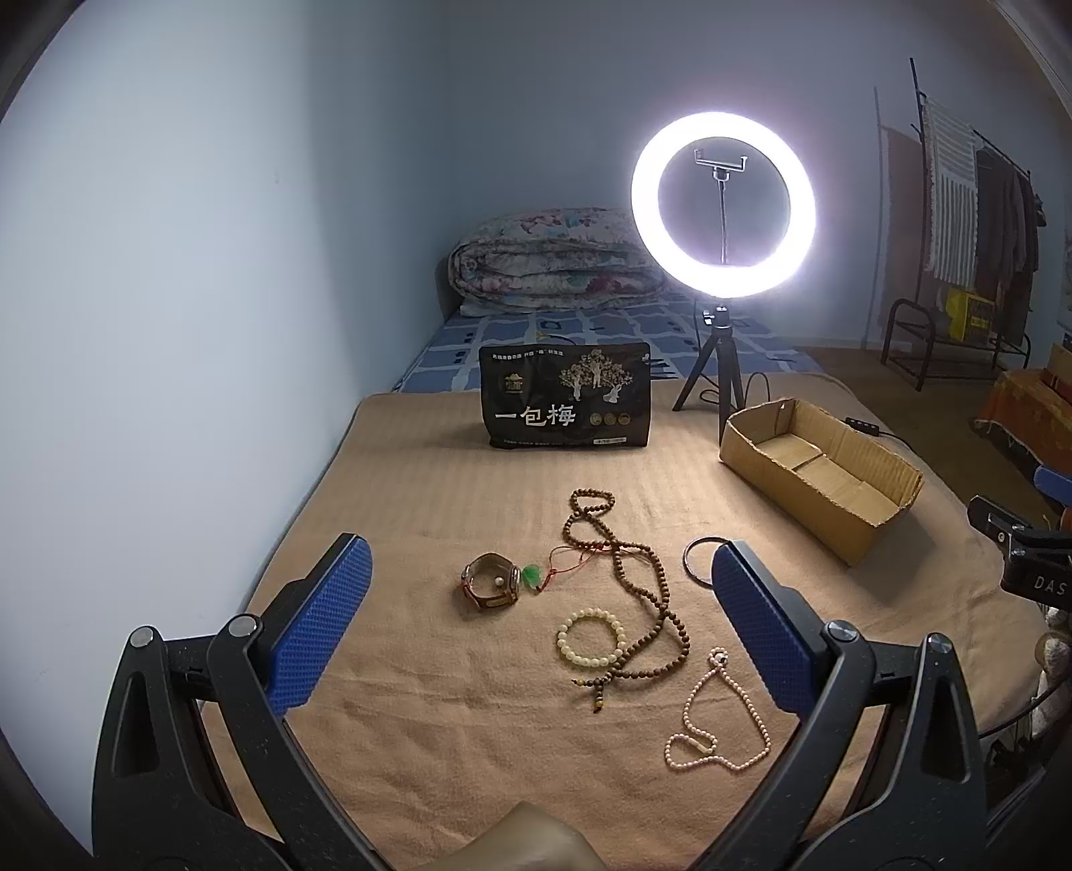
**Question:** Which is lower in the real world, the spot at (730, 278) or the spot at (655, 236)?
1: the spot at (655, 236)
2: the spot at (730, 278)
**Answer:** 2

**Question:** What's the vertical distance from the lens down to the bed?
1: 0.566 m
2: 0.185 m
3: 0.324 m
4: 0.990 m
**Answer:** 3

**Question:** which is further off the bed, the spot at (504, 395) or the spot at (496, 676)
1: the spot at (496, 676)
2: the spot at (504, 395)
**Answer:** 2

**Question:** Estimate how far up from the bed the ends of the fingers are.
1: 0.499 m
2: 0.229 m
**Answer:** 2

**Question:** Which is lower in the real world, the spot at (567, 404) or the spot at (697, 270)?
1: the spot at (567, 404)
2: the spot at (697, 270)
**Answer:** 1

